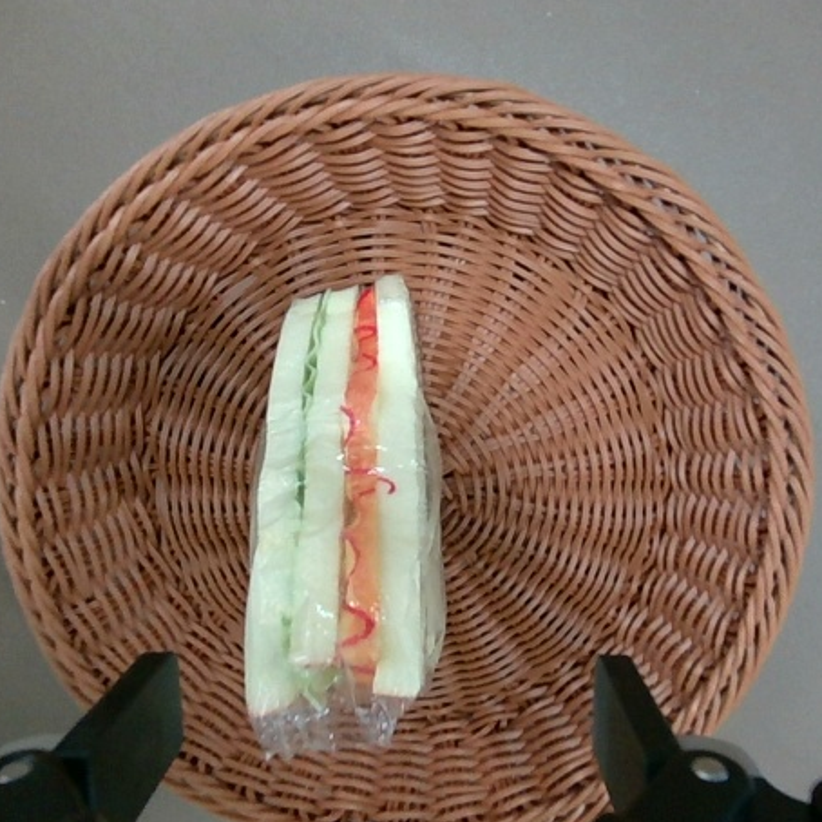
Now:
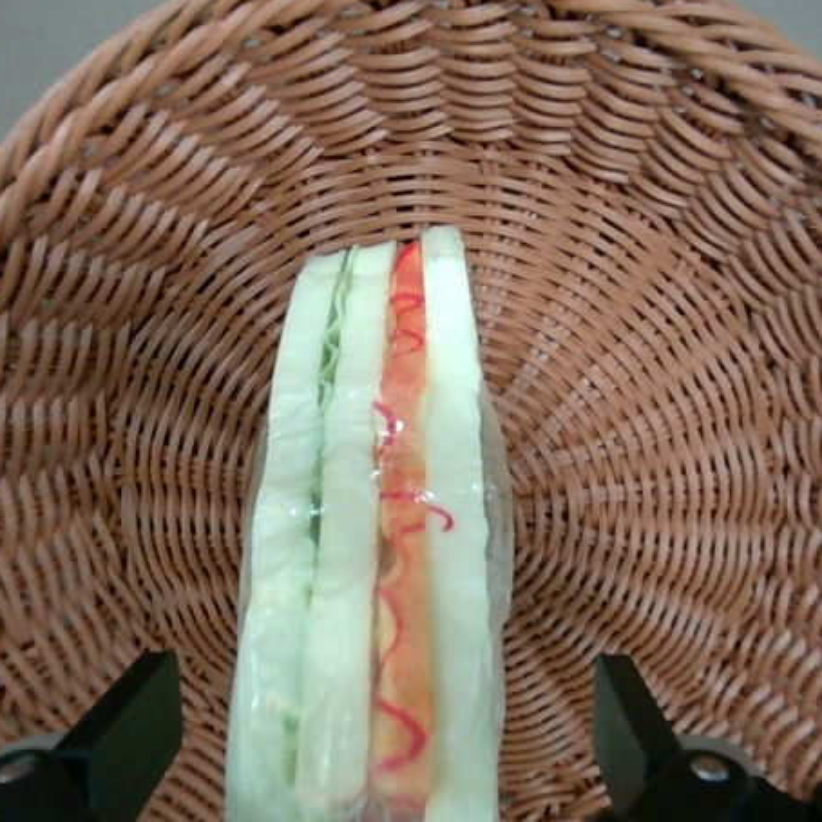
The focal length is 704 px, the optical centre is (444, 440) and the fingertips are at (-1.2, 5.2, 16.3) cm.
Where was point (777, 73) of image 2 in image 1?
[622, 164]
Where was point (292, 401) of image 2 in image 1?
[283, 407]
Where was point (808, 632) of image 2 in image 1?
[688, 573]
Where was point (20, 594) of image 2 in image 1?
[84, 561]
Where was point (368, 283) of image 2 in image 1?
[337, 319]
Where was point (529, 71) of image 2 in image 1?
[449, 162]
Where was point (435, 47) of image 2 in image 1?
[379, 148]
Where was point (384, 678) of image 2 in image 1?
[348, 591]
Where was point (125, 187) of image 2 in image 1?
[157, 254]
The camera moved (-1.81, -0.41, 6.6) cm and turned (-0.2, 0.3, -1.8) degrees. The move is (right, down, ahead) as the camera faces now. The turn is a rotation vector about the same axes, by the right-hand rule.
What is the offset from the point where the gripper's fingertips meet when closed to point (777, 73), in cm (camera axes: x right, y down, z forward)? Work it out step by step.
Match in image 1: (622, 164)
Lens distortion: small
Corrected for the turn = (622, 164) rotated by (0.2, -0.3, 1.8) degrees = (627, 167)
Parallax in x = 627 − 777 = -150 px
Pixels from centre = 627 − 444 = 183 px
Depth = (focal length × move right − pixels from centre × move ahead) ÷ parallax = (704 × (-1.81) − 183 × 6.6) ÷ (-150) = (-1274.24 − 1207.8) ÷ (-150) = -2482.04 ÷ (-150) = 16.5 cm
Right of the camera = (x − centre x) × depth ÷ focal length = (777 − 444) × 16.5 ÷ 704 = 7.8 cm
Down from the camera = (y − centre y) × depth ÷ focal length = (73 − 440) × 16.5 ÷ 704 = -8.6 cm
Offset = (right, down, depth) − fingertips = (7.8, -8.6, 16.5) − (-1.2, 5.2, 16.3) = (9.0, -13.8, 0.2) cm
Between the fingers? no
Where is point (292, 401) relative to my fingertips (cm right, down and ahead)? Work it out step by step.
Match in image 1: (283, 407)
Lens distortion: small
Corrected for the turn = (283, 407) rotated by (0.2, -0.3, 1.8) degrees = (280, 399)
Parallax in x = 280 − 292 = -12 px
Pixels from centre = 280 − 444 = -164 px
Depth = (focal length × move right − pixels from centre × move ahead) ÷ parallax = (704 × (-1.81) − (-164) × 6.6) ÷ (-12) = (-1274.24 − (-1082.4)) ÷ (-12) = -191.84 ÷ (-12) = 16.0 cm
Right of the camera = (x − centre x) × depth ÷ focal length = (292 − 444) × 16.0 ÷ 704 = -3.5 cm
Down from the camera = (y − centre y) × depth ÷ focal length = (401 − 440) × 16.0 ÷ 704 = -0.9 cm
Offset = (right, down, depth) − fingertips = (-3.5, -0.9, 16.0) − (-1.2, 5.2, 16.3) = (-2.3, -6.1, -0.3) cm
Between the fingers? no
